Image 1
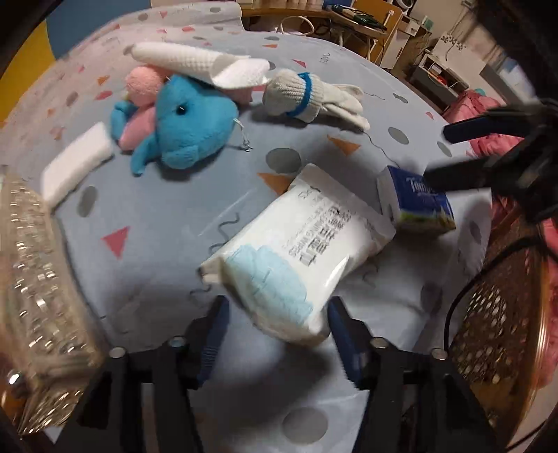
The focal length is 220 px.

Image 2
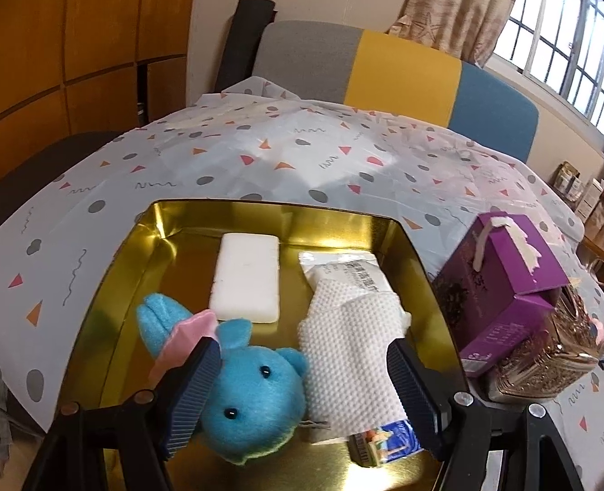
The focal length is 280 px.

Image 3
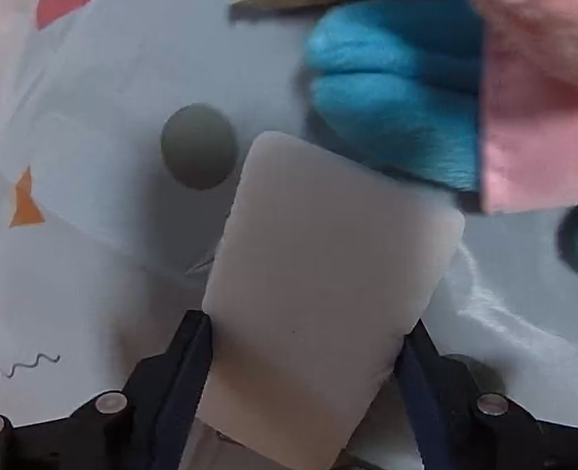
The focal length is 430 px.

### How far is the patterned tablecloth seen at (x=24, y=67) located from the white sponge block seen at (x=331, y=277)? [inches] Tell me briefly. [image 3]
Around 6.0 inches.

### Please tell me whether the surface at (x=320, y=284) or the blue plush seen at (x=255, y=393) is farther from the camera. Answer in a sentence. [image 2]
The surface at (x=320, y=284) sits farther back.

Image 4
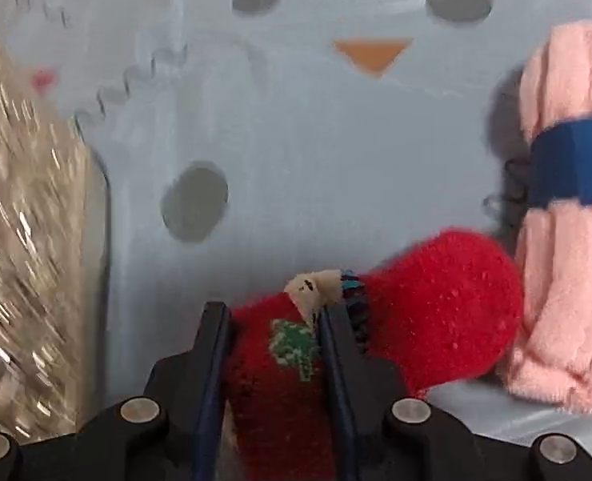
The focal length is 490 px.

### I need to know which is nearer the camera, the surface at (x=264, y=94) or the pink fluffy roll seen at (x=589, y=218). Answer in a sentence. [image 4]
The pink fluffy roll seen at (x=589, y=218) is closer to the camera.

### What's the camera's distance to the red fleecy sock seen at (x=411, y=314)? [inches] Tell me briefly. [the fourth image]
About 4.4 inches from the camera.

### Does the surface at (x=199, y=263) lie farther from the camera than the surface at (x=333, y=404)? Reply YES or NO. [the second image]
YES

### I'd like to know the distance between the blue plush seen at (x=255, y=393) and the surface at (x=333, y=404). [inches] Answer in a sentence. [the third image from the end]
That's roughly 2.1 inches.

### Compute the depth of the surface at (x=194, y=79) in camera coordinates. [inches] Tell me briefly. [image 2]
About 48.3 inches from the camera.

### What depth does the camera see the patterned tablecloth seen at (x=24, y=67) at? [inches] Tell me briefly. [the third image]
Roughly 5.8 inches from the viewpoint.

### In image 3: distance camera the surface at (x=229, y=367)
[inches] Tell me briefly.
4.7 inches from the camera.

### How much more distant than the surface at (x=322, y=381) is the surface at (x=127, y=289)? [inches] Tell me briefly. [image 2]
1.9 inches behind.

